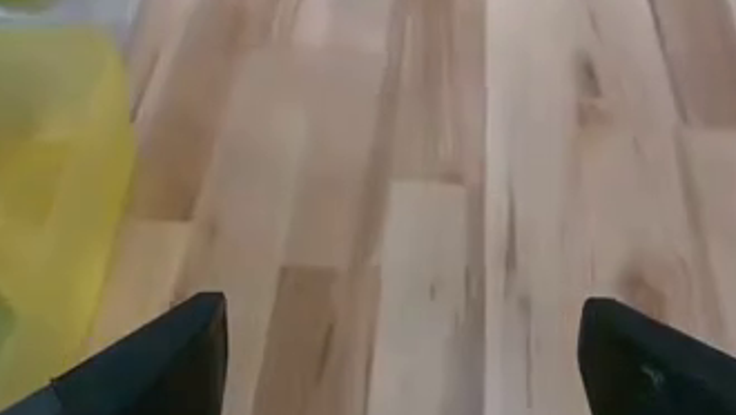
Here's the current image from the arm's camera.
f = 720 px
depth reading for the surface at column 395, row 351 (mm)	291
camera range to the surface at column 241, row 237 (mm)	325
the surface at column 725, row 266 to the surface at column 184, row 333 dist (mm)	280
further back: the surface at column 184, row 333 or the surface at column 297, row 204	surface at column 297, row 204
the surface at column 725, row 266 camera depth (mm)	308
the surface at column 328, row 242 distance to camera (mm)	322
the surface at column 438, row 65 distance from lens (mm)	384
